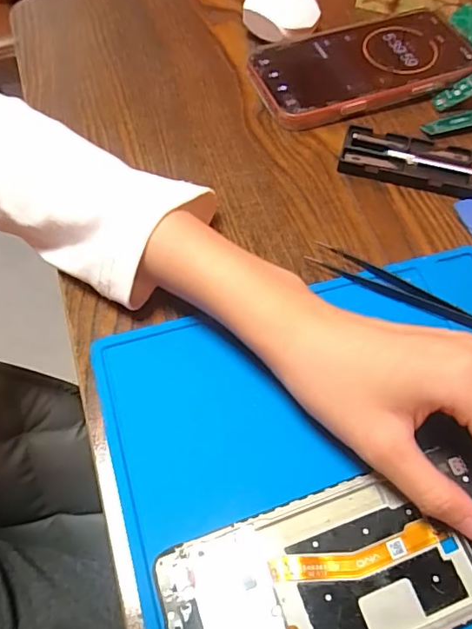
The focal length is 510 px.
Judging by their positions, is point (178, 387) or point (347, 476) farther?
point (178, 387)

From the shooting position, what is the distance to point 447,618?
0.628 feet

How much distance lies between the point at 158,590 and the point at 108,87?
1.090 ft

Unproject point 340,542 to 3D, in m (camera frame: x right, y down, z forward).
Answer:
(0.046, 0.100, 0.211)

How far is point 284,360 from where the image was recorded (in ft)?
0.715

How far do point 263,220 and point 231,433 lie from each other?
0.139 metres

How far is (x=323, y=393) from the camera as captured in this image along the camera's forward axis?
0.209 metres

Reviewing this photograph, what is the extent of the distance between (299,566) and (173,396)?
0.099 meters

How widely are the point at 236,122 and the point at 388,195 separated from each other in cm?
11.9

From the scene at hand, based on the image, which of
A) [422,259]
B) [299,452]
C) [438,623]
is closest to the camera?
[438,623]

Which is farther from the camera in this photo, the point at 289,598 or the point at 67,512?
the point at 67,512

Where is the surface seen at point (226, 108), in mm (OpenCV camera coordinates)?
(-4, -144, 373)

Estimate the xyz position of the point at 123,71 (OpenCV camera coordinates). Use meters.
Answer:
(-0.078, -0.174, 0.394)

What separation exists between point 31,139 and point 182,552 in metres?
0.227

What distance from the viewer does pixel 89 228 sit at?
26.1 cm

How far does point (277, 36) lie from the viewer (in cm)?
39.8

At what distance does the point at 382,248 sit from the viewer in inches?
12.07

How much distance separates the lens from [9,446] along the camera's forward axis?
1.549 feet

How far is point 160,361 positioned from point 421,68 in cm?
28.9

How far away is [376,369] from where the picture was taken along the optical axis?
0.202 meters

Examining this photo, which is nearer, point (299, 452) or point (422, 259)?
point (299, 452)

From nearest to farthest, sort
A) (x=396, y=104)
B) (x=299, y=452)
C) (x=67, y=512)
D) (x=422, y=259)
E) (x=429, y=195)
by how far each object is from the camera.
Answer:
(x=299, y=452) < (x=422, y=259) < (x=429, y=195) < (x=396, y=104) < (x=67, y=512)

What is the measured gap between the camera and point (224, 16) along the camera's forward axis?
17.19 inches
